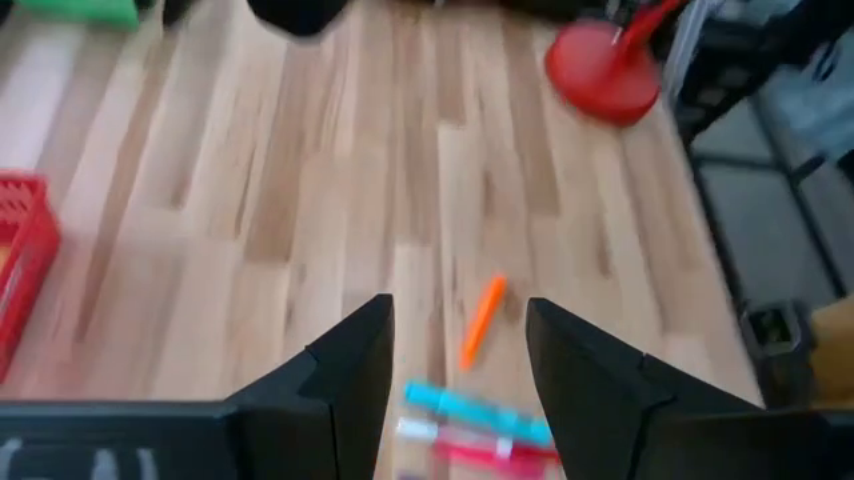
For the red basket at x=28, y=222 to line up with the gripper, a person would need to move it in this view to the right.
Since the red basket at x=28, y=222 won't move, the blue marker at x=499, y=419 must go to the left in the image to meet it.
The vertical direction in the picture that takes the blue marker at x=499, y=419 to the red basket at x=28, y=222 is up.
